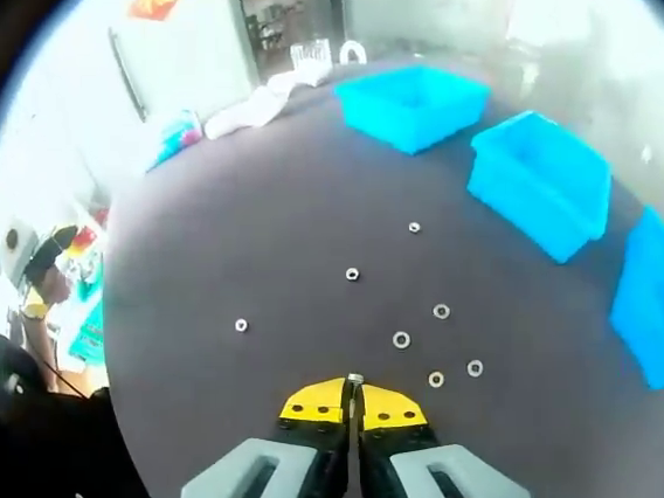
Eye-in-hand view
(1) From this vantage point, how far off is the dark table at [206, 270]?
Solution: Roughly 18.5cm
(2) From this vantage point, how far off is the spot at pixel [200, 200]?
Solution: Roughly 24.3cm
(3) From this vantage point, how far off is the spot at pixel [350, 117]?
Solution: Roughly 26.1cm
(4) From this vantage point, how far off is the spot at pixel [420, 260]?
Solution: Roughly 15.6cm
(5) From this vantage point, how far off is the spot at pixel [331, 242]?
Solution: Roughly 17.7cm
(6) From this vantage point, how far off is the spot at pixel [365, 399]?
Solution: Roughly 8.3cm
